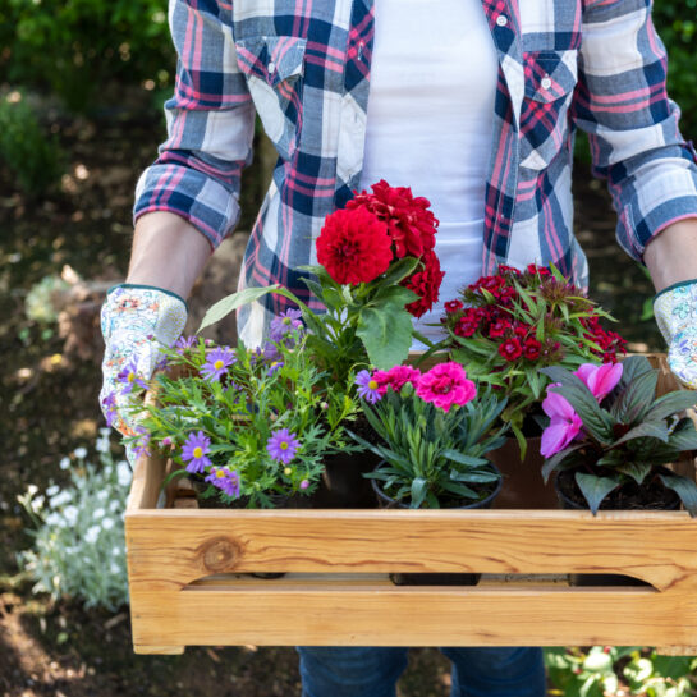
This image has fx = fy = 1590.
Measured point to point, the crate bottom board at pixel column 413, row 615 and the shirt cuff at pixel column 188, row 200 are 0.46 metres apart.
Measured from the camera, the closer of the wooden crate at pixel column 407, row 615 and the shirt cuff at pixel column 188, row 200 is the wooden crate.
